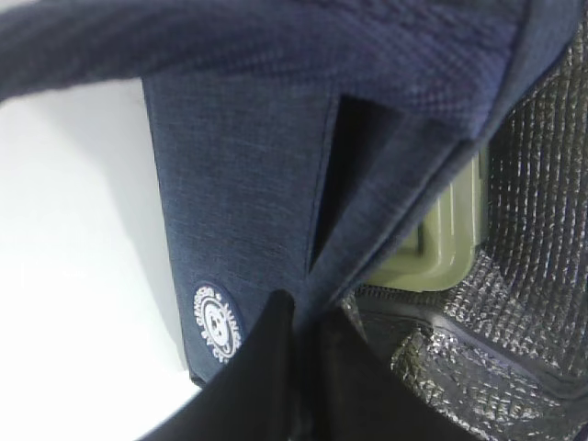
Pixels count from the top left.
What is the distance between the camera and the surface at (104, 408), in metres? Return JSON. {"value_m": 0.222}
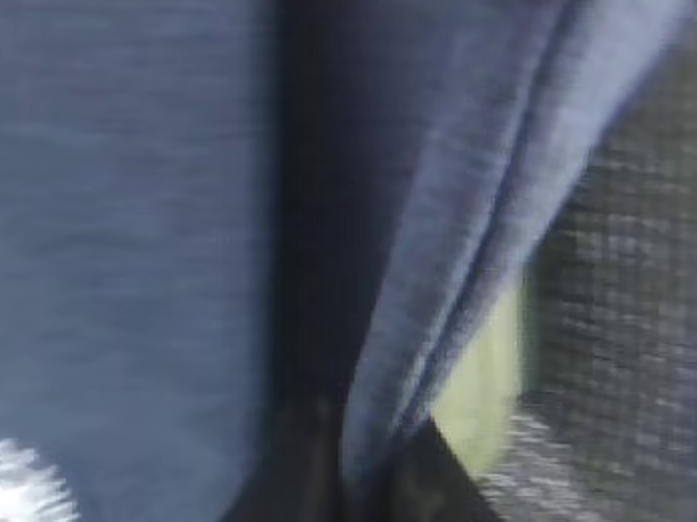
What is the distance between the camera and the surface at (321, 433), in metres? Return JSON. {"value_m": 0.107}
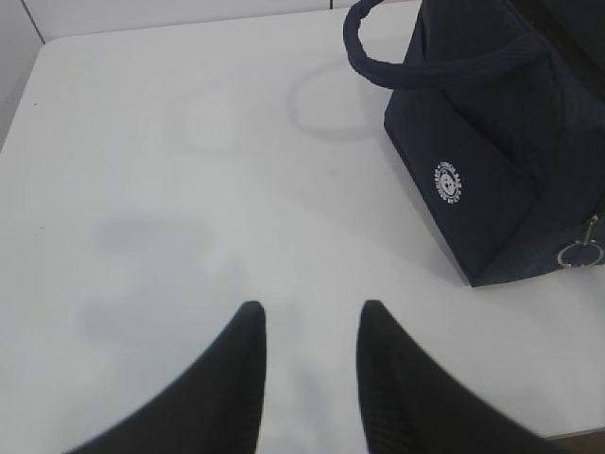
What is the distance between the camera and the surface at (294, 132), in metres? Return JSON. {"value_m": 0.525}
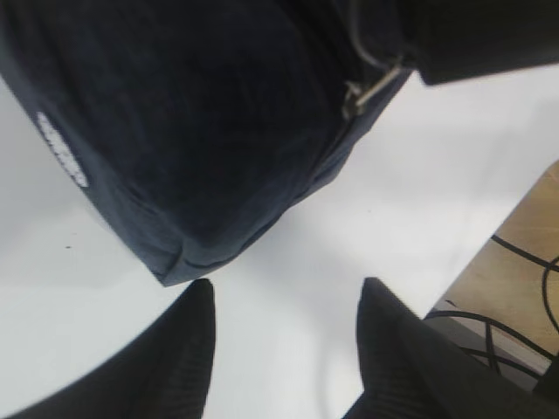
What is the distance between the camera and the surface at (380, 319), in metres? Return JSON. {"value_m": 0.096}
